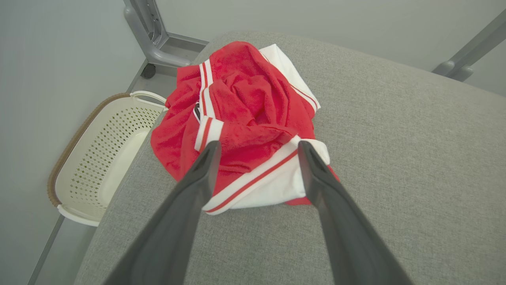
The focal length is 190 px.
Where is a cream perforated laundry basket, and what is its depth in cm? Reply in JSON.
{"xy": [98, 158], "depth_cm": 49.0}
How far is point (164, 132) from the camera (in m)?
0.220
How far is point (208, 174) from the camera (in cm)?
8.2
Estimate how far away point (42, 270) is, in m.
0.390
